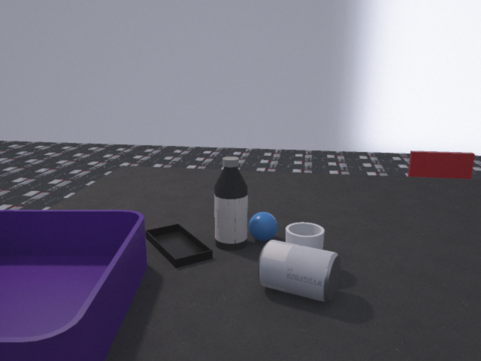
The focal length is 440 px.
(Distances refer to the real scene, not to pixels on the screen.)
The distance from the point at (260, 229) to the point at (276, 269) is 19 centimetres.
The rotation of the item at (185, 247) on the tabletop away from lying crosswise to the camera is 59 deg.
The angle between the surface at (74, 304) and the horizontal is 0 deg.
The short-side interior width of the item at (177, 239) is 7 centimetres.
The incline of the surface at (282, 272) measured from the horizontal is 76 deg.
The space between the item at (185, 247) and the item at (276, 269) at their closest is 12 centimetres.
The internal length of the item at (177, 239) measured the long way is 15 centimetres.
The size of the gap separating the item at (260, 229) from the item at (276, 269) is 12 centimetres.
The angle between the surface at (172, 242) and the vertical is 90 deg.
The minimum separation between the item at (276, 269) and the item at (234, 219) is 11 centimetres.
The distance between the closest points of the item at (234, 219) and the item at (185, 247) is 3 centimetres.
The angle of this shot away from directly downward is 74 deg.
